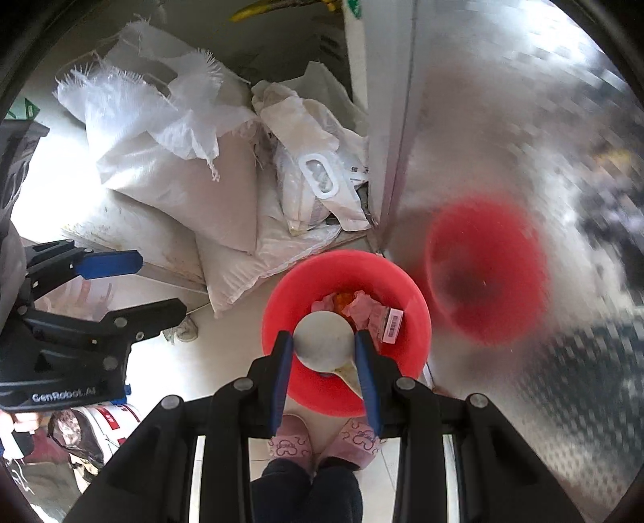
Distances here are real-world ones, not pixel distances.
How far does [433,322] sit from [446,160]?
9.47 inches

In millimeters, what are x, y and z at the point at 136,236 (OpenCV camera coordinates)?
(-274, -54, 279)

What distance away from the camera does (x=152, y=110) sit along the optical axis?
151 millimetres

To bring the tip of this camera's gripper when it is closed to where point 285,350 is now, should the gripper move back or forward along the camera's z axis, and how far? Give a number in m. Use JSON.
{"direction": "back", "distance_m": 0.029}

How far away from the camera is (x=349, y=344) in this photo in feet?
0.396

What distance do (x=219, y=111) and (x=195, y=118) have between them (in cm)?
3.1

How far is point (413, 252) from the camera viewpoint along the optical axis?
0.973 ft

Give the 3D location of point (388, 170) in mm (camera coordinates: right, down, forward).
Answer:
(62, -99, 217)

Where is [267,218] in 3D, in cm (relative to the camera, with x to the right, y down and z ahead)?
(-10.5, -10.2, 43.8)

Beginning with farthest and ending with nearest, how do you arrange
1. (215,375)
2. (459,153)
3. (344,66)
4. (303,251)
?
(215,375) > (303,251) > (344,66) > (459,153)

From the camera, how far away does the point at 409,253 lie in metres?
0.316

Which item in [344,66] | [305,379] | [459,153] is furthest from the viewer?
[305,379]

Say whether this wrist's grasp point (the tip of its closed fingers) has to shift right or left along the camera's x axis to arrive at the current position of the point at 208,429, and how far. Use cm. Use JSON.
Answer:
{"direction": "left", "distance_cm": 3.3}

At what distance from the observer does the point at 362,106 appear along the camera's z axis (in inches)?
8.25

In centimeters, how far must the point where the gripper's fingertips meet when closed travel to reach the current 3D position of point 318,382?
28.5

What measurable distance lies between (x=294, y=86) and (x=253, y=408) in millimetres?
316

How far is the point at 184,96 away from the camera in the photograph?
160 mm

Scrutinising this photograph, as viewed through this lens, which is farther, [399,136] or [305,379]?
[305,379]

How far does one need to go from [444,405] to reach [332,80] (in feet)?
0.999

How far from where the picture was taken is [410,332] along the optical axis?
0.345 metres

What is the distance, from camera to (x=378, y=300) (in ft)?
1.469

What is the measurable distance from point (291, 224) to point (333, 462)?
52.0 cm

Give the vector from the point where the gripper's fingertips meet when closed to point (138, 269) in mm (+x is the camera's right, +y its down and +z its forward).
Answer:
(-144, -40, 20)

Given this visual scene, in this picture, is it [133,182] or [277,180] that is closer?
[133,182]

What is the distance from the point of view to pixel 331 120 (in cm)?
23.8

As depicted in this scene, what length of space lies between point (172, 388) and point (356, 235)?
26.49 inches
